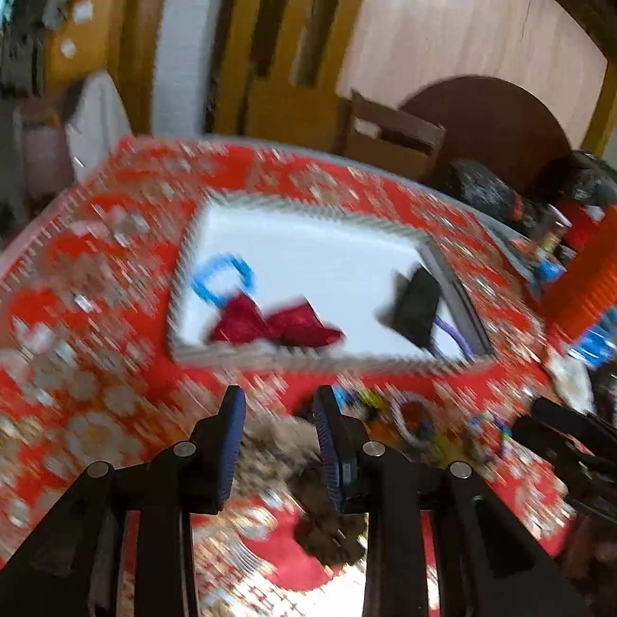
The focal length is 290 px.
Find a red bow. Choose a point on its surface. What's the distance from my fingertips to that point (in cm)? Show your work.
Where the fingertips would meet: pixel (280, 395), depth ≈ 13.1 cm
Red bow: pixel (294, 326), depth ≈ 24.2 cm
Forward = object depth − fingertip depth = 24.2 − 13.1 = 11.1 cm
Right of the fingertips ≈ 1.2 cm
Down from the fingertips ≈ -2.8 cm
Straight-line distance = √(forward² + right² + down²) = √(11.1² + 1.2² + (-2.8)²) = 11.5 cm
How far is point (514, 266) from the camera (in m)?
0.491
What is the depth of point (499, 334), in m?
0.341
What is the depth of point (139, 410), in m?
0.195
